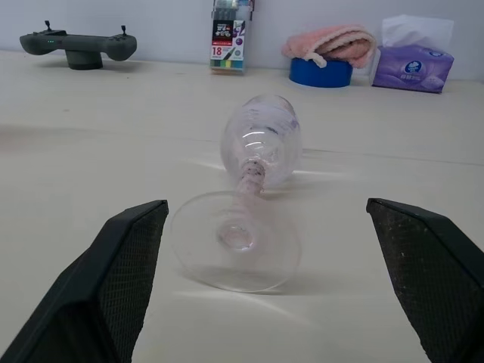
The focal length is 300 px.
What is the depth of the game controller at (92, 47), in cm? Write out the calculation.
True size ≈ 20.8 cm
Edge pixels: (20, 42), (135, 50)
Apparent size = √((135 - 20)² + (50 - 42)²) = 115 px
Distance from the camera = focal length × true size / apparent size = 300 × 20.8 / 115 = 54.3 cm
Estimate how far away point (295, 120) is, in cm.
23.2
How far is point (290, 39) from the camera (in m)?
0.559
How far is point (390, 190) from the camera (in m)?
0.256
